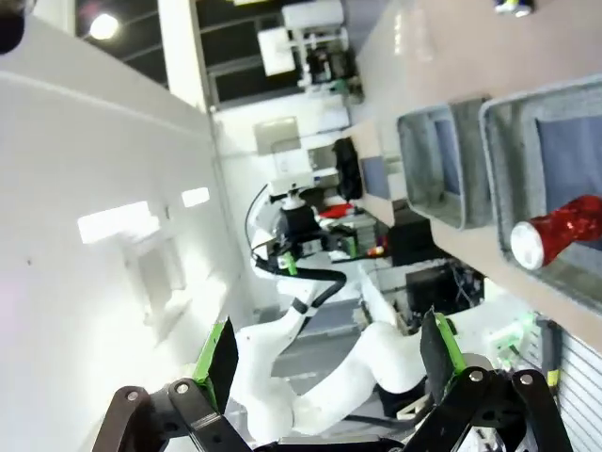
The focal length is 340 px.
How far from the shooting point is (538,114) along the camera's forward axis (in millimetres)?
352

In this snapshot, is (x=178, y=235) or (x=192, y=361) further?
(x=178, y=235)

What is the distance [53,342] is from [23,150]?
3.440 feet

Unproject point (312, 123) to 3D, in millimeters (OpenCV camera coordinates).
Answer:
(231, -1808, 5496)

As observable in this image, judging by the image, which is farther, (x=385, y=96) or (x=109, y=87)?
(x=385, y=96)

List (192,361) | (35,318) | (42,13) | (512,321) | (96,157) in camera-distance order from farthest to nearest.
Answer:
(42,13) > (192,361) > (96,157) > (35,318) > (512,321)

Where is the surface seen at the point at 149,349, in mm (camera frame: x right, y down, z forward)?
(-1135, 879, 2351)

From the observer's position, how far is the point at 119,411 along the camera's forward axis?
0.084m

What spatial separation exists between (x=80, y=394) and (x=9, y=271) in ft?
2.530

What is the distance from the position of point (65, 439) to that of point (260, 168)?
4.973 meters

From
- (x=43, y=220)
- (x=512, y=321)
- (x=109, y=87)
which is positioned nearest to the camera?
(x=512, y=321)

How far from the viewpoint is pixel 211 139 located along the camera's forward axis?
5555mm

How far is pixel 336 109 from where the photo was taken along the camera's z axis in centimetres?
541.2

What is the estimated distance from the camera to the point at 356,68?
433.2 cm

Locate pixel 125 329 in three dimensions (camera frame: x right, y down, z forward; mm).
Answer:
(-1205, 663, 2134)

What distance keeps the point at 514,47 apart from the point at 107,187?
8.542 ft

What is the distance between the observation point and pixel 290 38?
426.4cm

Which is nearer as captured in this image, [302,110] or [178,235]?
[178,235]

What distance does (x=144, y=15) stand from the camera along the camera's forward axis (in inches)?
189.12

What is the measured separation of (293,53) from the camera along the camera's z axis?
437.6cm

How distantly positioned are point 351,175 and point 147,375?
206.0 centimetres

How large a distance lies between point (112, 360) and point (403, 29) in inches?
89.45

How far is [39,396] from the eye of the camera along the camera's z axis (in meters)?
1.187
